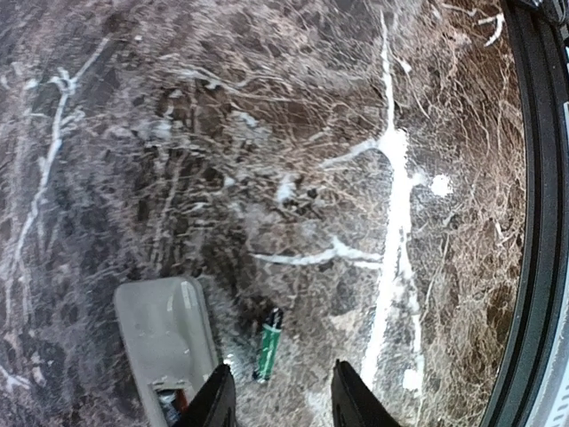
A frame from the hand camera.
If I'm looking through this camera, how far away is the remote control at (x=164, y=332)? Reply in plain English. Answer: Looks like 13.9 centimeters.
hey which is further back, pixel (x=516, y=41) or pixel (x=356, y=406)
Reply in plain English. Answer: I think pixel (x=516, y=41).
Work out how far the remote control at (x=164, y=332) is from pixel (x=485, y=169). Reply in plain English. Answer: Close to 21.3 centimeters.
